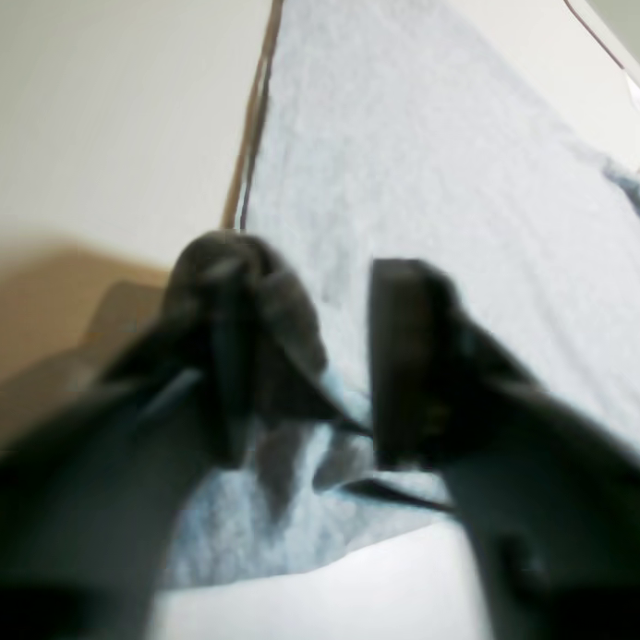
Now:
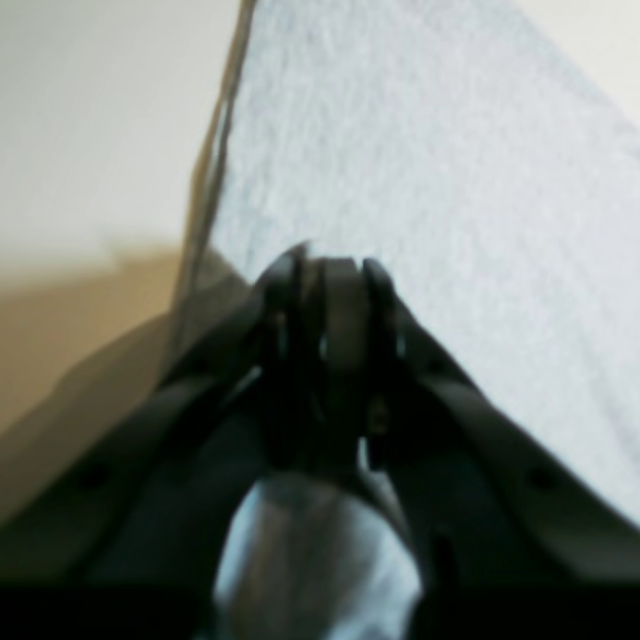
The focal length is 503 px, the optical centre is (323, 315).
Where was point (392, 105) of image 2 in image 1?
[379, 81]
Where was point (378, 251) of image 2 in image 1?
[370, 173]
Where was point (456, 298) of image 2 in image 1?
[427, 217]
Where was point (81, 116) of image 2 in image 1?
[173, 53]
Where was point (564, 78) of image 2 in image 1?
[512, 83]
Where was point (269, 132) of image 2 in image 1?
[293, 83]
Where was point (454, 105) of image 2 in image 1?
[425, 88]
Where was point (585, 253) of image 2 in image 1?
[528, 208]
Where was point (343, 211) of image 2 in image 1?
[345, 142]
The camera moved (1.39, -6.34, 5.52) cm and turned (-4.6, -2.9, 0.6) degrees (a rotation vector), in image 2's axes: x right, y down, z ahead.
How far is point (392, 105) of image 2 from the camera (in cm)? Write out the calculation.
In image 1: (379, 81)
Lens distortion: small
Corrected for the turn = (379, 81) rotated by (4.6, 2.9, -0.6) degrees = (405, 27)
Disparity in y = 27 - 105 = -78 px
Pixels from centre = 27 - 315 = -288 px
Depth = (focal length × move down - pixels from centre × move ahead) / disparity = (503 × (-6.34) - (-288) × 5.52) / (-78) = (-3189.02 - (-1589.76)) / (-78) = -1599.26 / (-78) = 20.5 cm
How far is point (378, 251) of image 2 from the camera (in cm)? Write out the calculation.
In image 1: (370, 173)
Lens distortion: small
Corrected for the turn = (370, 173) rotated by (4.6, 2.9, -0.6) degrees = (396, 127)
Disparity in y = 127 - 251 = -124 px
Pixels from centre = 127 - 315 = -188 px
Depth = (focal length × move down - pixels from centre × move ahead) / disparity = (503 × (-6.34) - (-188) × 5.52) / (-124) = (-3189.02 - (-1037.76)) / (-124) = -2151.26 / (-124) = 17.3 cm
